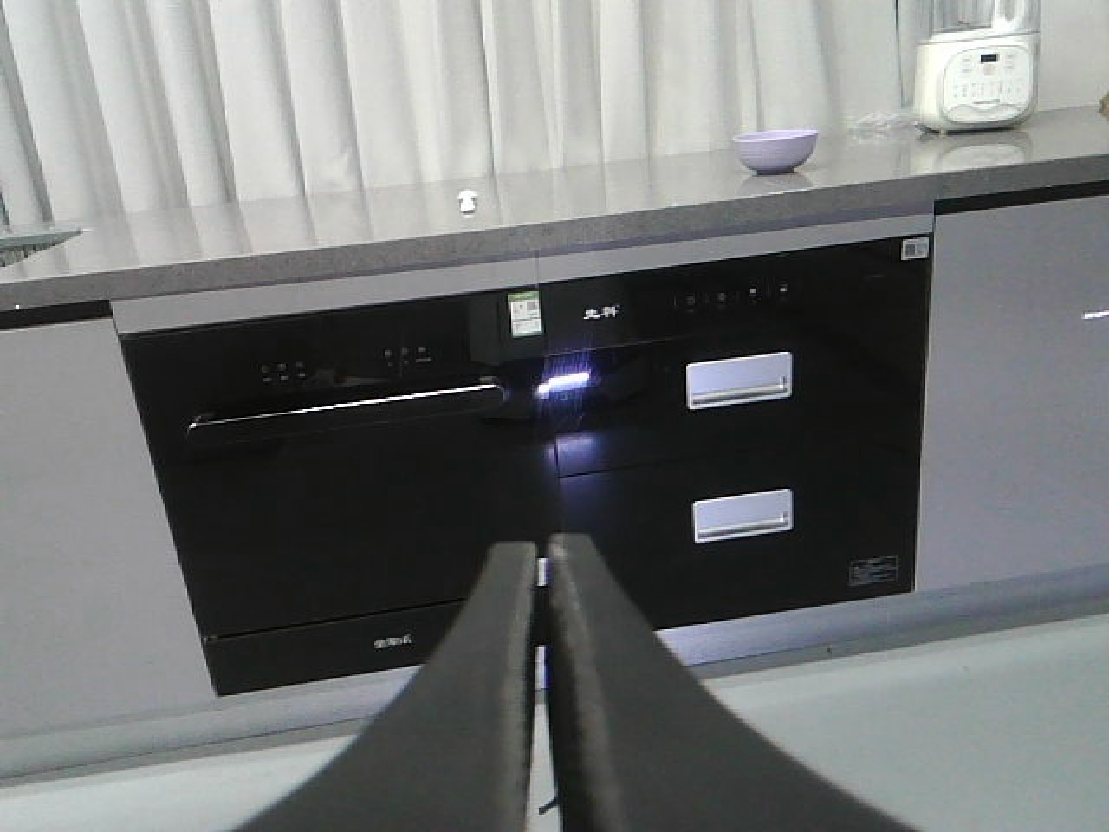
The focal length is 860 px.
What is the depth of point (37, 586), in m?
1.284
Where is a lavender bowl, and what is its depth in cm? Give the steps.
Position in the image: (773, 149)
Endpoints: (738, 155), (814, 149)
Apparent span = √((814 - 738)² + (155 - 149)²) = 76 px
Physical span ≈ 11.5 cm
Distance = focal length × physical span / apparent span = 860 × 11.5 / 76 = 130.1 cm
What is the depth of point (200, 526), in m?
1.285
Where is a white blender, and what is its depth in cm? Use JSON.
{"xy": [976, 68], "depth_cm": 155.4}
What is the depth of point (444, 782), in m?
0.064
